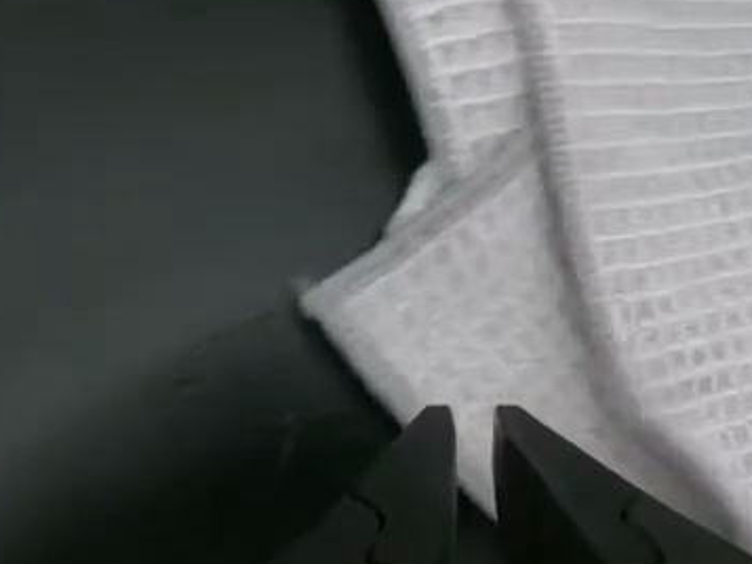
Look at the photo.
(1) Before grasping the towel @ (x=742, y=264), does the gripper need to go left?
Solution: no
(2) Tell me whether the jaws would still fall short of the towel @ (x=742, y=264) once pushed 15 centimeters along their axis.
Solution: no
